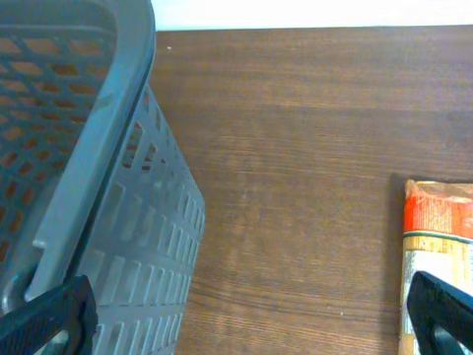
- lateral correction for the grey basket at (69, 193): Left by 0.069 m
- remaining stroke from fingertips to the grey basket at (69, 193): 0.036 m
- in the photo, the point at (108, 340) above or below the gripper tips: Below
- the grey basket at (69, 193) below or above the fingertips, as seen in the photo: Above
